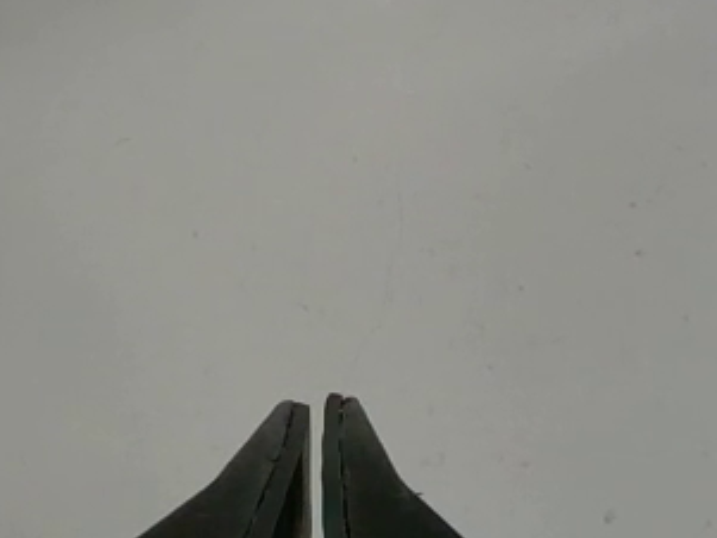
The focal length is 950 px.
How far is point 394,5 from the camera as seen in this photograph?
40.7cm

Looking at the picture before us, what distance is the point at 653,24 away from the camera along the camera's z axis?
0.337 metres

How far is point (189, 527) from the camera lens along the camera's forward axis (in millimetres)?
92

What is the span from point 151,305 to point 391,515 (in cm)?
38.1

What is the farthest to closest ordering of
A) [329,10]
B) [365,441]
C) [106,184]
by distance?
[106,184]
[329,10]
[365,441]

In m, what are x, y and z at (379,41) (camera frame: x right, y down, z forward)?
(0.009, -0.098, 0.409)

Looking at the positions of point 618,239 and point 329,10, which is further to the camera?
point 329,10

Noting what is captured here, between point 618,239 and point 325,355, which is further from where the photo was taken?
point 325,355

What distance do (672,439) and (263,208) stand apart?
20.9cm

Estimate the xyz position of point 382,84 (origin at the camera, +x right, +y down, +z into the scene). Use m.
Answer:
(0.010, -0.078, 0.404)

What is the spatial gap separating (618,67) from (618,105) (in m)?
0.014

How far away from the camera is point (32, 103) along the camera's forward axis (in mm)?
554

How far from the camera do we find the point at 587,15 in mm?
353

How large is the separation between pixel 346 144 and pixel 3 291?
0.245m

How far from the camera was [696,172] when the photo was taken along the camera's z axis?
12.52 inches

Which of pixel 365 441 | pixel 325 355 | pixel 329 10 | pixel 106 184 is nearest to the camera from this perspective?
pixel 365 441

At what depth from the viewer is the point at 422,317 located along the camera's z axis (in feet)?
1.213

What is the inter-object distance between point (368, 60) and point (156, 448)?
20.3 centimetres

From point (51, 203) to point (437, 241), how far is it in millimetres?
253

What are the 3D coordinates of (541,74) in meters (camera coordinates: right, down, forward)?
(0.069, -0.073, 0.359)

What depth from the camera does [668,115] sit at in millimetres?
327

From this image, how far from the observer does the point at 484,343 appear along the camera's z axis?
352mm

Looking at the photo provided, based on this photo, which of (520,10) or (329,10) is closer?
(520,10)
